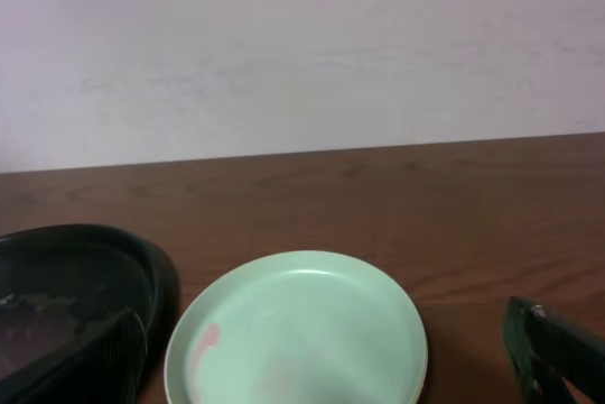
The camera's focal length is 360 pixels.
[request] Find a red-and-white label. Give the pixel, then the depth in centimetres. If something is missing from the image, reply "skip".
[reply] skip
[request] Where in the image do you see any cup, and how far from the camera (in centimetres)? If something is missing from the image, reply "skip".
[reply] skip
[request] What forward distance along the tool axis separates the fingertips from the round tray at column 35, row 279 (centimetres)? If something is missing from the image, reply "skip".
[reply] 24.5
